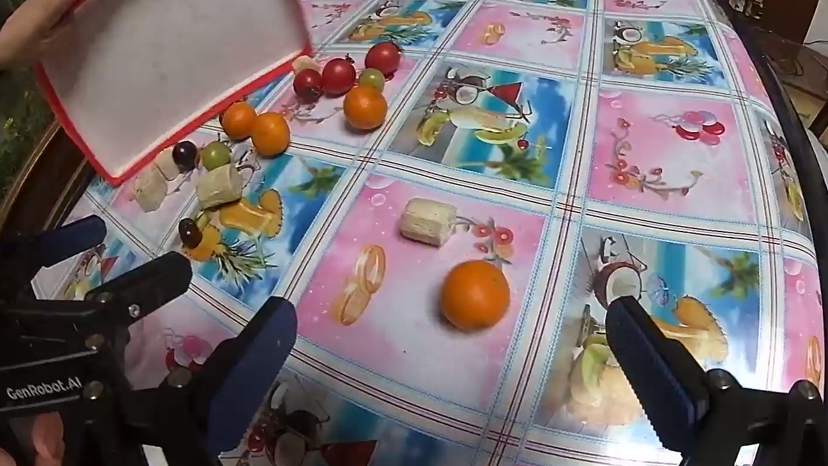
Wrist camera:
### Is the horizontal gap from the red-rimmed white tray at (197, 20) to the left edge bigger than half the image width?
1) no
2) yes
1

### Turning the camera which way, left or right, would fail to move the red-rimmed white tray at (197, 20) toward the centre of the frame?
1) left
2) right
2

